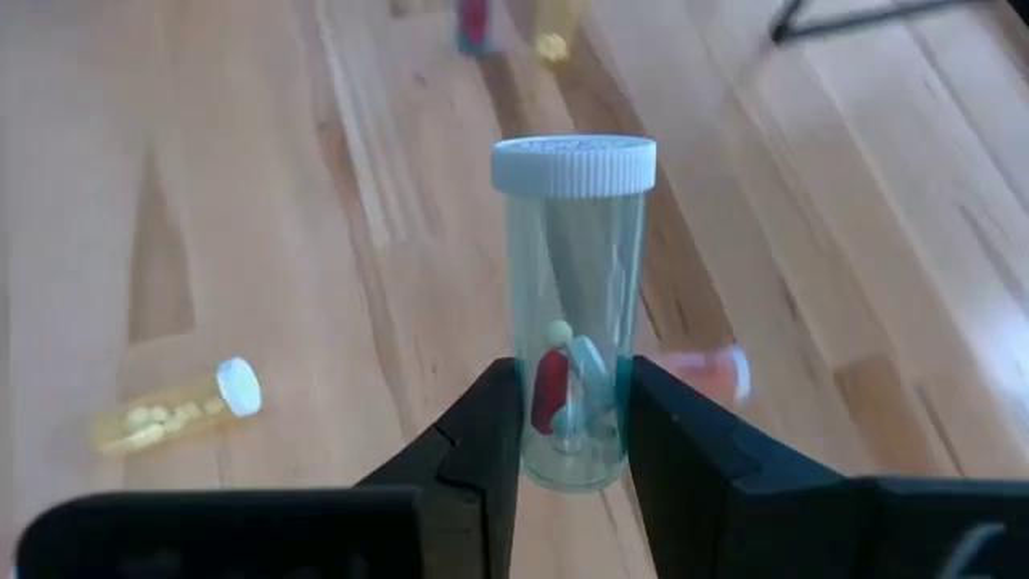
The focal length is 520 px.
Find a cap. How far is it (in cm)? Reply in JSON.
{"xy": [563, 166], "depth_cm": 8.1}
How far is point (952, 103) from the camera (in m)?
0.35
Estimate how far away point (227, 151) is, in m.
0.29
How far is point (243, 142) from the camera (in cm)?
29.3
